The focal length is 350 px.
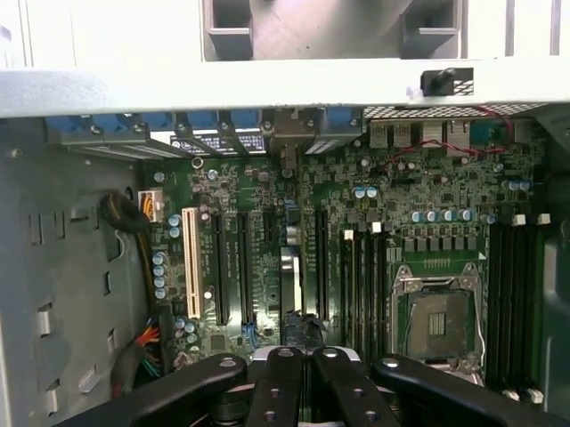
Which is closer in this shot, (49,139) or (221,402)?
(221,402)

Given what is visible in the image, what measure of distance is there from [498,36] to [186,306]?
0.34m

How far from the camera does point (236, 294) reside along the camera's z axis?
0.28 meters

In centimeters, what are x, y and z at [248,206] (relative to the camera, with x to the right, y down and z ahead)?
(-2.9, -0.9, 27.9)

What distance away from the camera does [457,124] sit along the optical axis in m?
0.25

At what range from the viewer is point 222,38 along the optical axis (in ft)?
0.83

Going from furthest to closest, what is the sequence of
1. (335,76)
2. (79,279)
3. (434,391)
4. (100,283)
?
(100,283) → (79,279) → (335,76) → (434,391)

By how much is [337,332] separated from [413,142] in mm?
162

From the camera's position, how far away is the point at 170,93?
124 mm

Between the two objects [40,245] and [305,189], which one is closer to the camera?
[40,245]

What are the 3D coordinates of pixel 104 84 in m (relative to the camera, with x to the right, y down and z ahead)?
(-0.064, -0.047, 0.123)

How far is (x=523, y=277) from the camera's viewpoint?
0.951 feet

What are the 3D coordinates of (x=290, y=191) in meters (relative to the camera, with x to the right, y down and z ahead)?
(0.005, -0.021, 0.279)

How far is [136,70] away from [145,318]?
0.21 m

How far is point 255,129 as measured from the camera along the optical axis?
0.17m

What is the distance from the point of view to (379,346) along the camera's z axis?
0.29 m

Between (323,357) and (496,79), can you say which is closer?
(323,357)

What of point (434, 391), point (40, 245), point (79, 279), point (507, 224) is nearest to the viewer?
point (434, 391)

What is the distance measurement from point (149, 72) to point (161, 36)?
0.637ft

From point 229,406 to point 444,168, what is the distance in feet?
0.83

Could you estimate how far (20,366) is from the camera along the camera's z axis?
0.479 ft

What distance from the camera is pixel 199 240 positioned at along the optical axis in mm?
279

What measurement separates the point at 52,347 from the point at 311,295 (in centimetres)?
17.9
